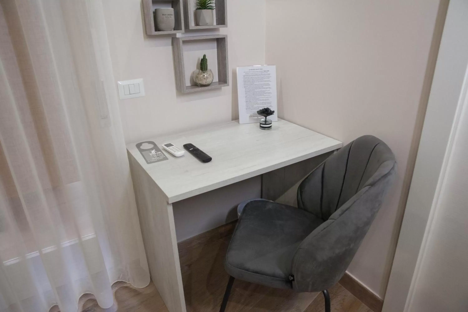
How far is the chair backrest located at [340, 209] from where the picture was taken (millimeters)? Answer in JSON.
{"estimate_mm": 1339}
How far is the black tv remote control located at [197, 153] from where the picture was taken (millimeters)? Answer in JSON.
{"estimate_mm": 1722}
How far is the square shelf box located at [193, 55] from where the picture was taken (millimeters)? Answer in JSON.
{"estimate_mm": 1942}
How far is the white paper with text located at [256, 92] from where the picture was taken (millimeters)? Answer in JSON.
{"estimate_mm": 2073}
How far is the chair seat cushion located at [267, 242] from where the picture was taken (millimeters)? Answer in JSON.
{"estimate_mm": 1622}
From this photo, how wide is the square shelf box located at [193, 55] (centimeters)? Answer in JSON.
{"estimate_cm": 28.1}
